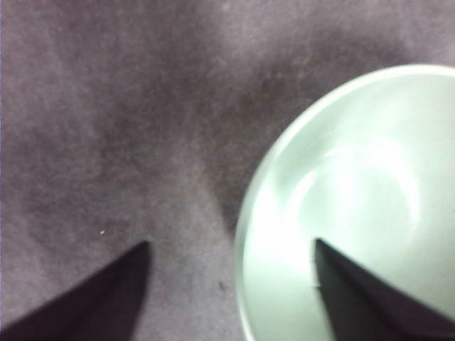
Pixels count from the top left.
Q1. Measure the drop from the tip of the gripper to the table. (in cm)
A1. Approximately 3.7 centimetres.

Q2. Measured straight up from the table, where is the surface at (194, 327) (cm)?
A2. Approximately 0.0 centimetres.

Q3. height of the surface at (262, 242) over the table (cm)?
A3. Approximately 2.3 centimetres.

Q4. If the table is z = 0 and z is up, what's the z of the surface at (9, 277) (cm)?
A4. Approximately 0.0 centimetres.

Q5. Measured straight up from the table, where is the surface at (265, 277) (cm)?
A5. Approximately 2.8 centimetres.

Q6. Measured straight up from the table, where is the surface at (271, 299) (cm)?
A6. Approximately 3.0 centimetres.

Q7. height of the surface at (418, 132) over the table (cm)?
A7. Approximately 2.6 centimetres.

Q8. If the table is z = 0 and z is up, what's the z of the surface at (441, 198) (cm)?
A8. Approximately 2.0 centimetres.

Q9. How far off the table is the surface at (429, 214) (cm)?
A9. Approximately 1.6 centimetres.

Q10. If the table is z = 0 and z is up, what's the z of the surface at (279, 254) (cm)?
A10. Approximately 1.6 centimetres.

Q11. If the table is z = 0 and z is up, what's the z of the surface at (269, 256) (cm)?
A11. Approximately 2.1 centimetres.

